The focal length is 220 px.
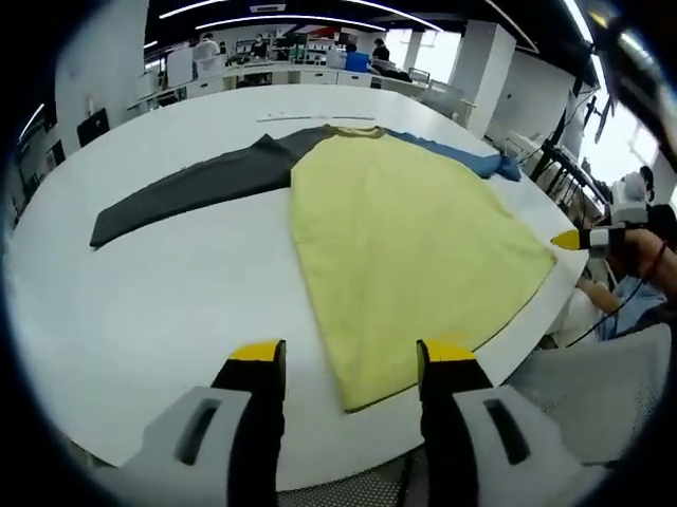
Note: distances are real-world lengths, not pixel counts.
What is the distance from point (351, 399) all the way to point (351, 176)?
0.806ft

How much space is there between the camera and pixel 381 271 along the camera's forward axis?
0.617 ft

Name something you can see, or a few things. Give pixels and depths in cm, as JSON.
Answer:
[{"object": "bench", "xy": [159, 285], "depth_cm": 14.0}, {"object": "garment", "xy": [407, 238], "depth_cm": 21.9}]

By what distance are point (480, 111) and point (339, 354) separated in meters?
4.745

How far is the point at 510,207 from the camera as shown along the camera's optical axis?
325 millimetres

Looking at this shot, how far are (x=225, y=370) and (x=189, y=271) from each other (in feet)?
0.404

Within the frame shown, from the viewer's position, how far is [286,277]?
172mm

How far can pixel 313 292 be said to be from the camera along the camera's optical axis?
6.58 inches

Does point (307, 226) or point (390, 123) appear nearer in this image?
point (307, 226)

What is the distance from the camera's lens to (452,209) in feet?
0.883

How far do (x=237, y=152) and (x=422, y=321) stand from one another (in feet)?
1.100

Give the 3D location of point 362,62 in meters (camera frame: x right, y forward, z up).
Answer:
(0.153, 1.851, 2.079)

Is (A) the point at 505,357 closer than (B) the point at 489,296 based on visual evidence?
Yes

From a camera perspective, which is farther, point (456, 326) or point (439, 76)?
point (439, 76)

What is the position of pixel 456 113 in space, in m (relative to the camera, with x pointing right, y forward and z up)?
(1.303, 2.106, 1.634)

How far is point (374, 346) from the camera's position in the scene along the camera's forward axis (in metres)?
0.145

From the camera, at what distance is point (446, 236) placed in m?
0.233

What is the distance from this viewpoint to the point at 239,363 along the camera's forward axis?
0.080m
